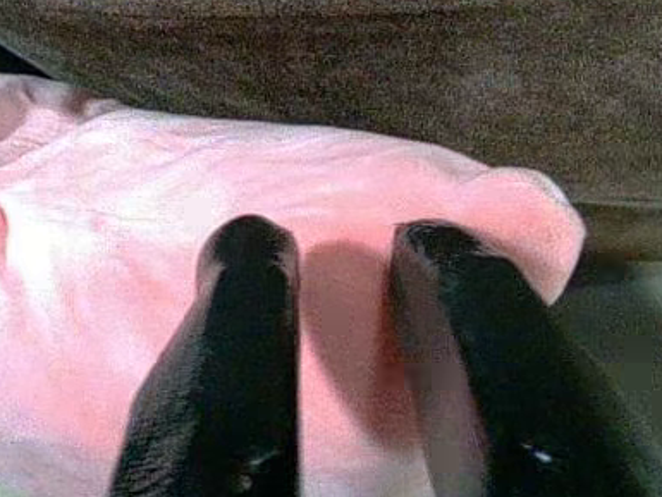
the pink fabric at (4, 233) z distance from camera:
17.0 centimeters
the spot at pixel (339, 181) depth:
14.3 centimeters
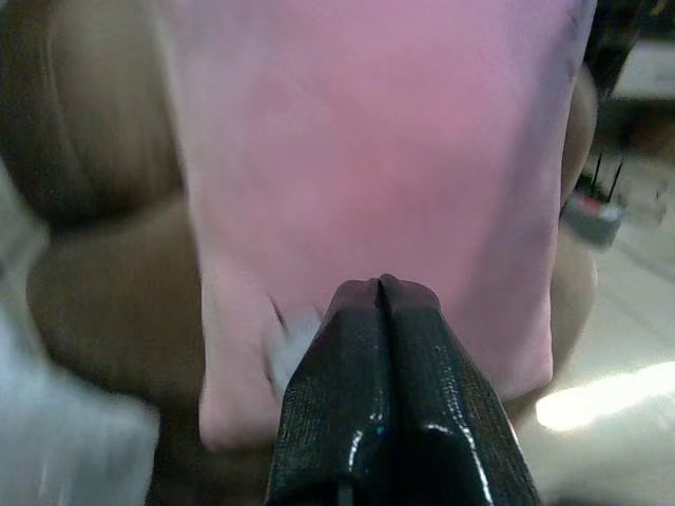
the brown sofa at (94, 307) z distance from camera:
40.0 centimeters
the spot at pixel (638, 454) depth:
77.9 centimeters
